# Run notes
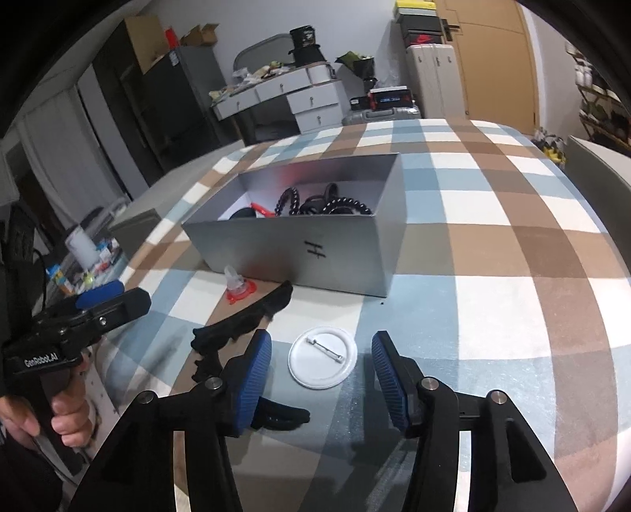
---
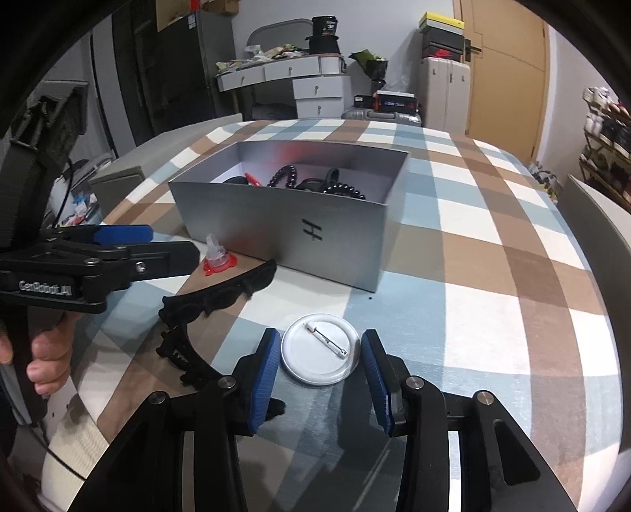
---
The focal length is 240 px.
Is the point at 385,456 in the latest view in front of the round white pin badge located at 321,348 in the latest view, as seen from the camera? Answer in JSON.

{"result": true}

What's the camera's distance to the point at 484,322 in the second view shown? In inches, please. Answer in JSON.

{"result_in": 5.1}

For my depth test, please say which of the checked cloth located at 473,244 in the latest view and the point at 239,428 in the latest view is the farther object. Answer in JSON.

{"result": "checked cloth located at 473,244 in the latest view"}

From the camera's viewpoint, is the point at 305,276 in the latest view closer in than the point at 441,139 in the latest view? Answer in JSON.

{"result": true}

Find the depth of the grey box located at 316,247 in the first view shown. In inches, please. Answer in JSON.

{"result_in": 5.8}

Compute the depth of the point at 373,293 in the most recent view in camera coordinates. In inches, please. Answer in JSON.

{"result_in": 6.1}

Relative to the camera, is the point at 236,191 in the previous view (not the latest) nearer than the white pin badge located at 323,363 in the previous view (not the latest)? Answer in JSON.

{"result": false}

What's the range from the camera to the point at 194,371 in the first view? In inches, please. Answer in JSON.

{"result_in": 6.1}

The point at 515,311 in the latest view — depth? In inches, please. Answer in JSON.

{"result_in": 5.2}

